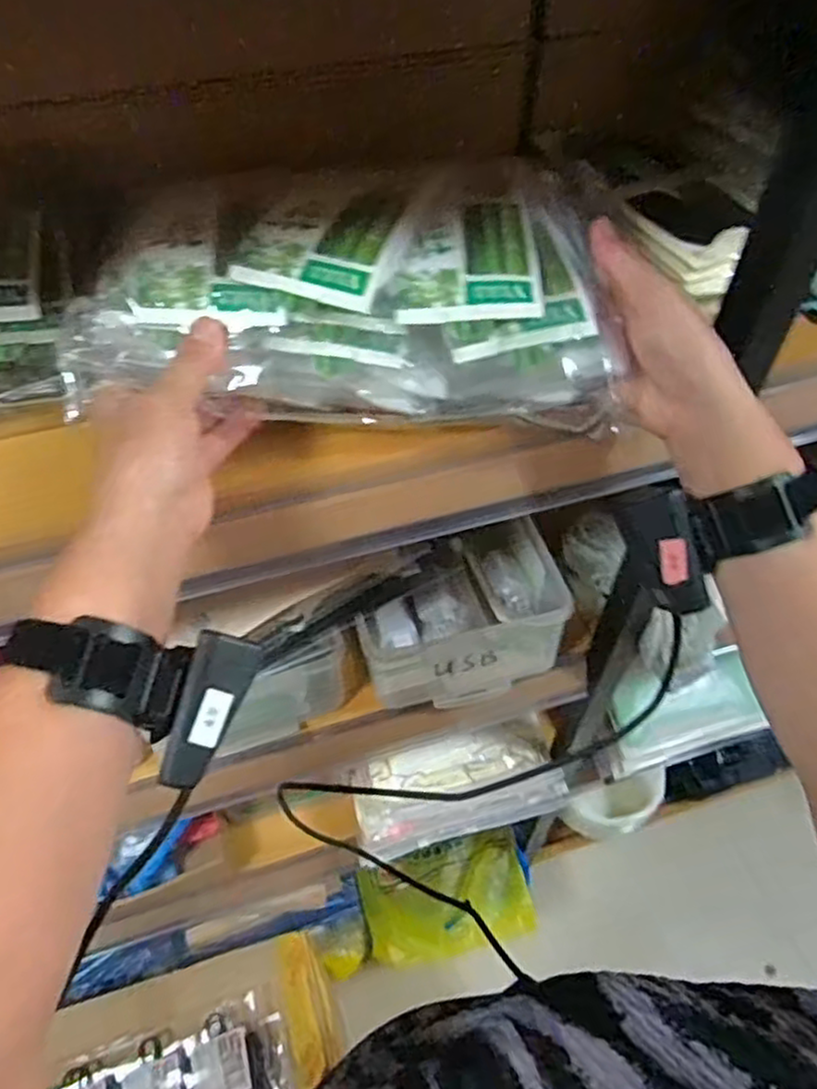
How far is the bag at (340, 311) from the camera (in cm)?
42.3
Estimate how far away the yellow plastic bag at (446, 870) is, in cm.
116.3
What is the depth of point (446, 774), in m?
0.896
